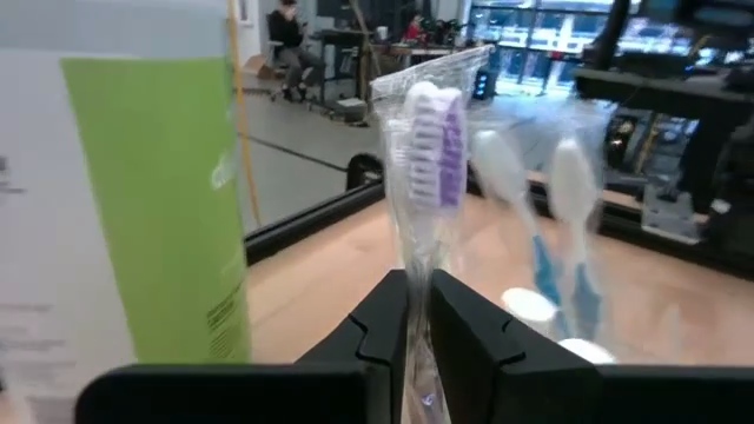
The side offset from the fingertips to the wrapped purple-bristled toothbrush near (432, 131) works out to 0.004 m to the right.
In the pointing direction, the distance still to close between the jaws and the wrapped purple-bristled toothbrush near (432, 131) is 0.007 m.
